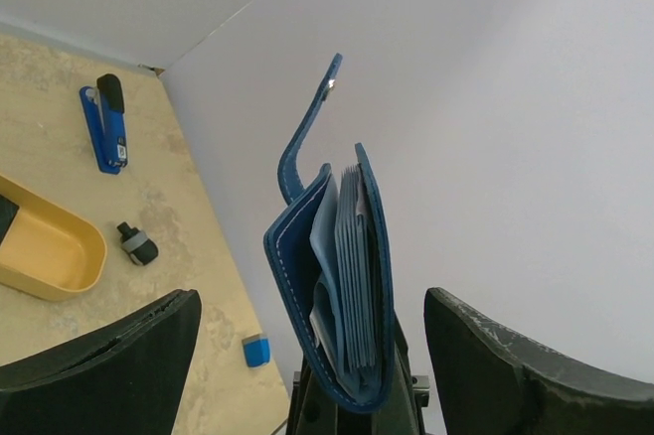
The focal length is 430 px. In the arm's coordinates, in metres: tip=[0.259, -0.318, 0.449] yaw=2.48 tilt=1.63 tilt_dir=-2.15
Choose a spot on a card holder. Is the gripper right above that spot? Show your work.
Card holder: at (327, 253)
Where the gripper would land: left of the picture
Offset right in the picture ≈ -0.016 m, after correcting for the viewing angle (in raw pixels, the point is right of the landing spot)
Offset up in the picture ≈ -0.002 m
Picture right, in the arm's axes = (cos(yaw), sin(yaw)) = (cos(2.48), sin(2.48)) = (-0.789, 0.614)
Picture up, in the arm's axes = (-sin(yaw), cos(yaw)) = (-0.614, -0.789)
Move = offset right × picture right + offset up × picture up = -0.016 × (-0.789, 0.614) + (-0.002) × (-0.614, -0.789) = (0.014, -0.008) m
Goal = tip + move = (0.259, -0.318) + (0.014, -0.008) = (0.273, -0.326) m
Distance to move = √(0.014² + (-0.008)²) = 0.016 m
Lined up (within 0.02 m)? 0.016 < 0.02, so yes
